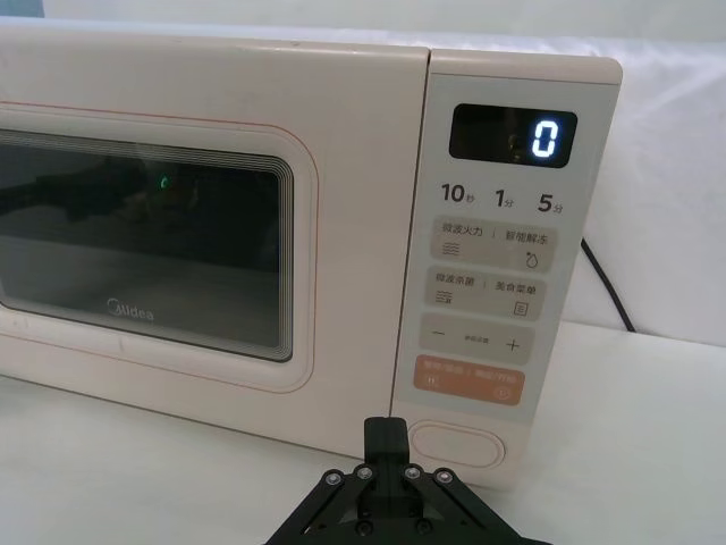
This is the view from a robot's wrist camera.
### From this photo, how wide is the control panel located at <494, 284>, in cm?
Approximately 7.9 cm.

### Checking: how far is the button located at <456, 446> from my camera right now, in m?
Its depth is about 0.266 m.

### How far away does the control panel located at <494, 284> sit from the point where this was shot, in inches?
I'd say 8.9 in.

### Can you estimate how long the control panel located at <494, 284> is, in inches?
Best guess, 7.8 in.

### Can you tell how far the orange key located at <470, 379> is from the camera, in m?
Estimated at 0.248 m.

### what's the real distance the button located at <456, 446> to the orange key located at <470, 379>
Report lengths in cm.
Approximately 4.8 cm.

